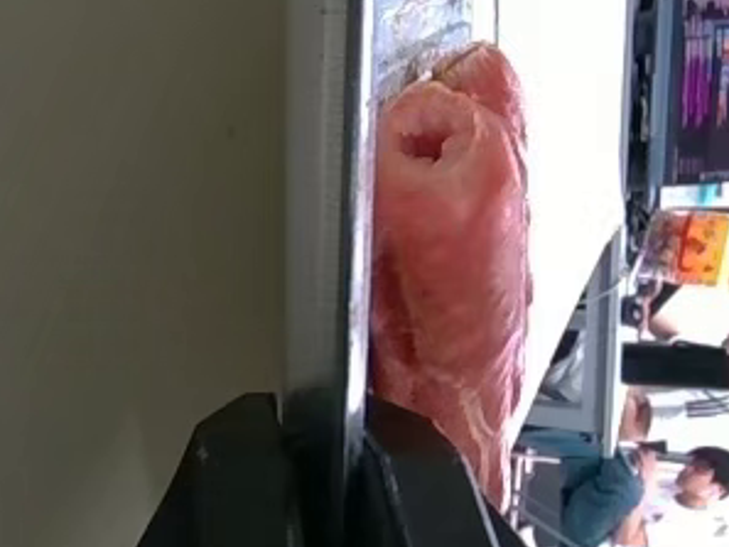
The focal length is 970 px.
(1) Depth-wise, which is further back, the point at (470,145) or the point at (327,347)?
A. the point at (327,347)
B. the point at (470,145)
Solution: B
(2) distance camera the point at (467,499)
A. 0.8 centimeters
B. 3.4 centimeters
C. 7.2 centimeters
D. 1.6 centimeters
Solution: C
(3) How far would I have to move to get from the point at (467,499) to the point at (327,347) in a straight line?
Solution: 1.5 centimeters.
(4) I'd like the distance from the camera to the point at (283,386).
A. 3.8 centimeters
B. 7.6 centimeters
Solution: B
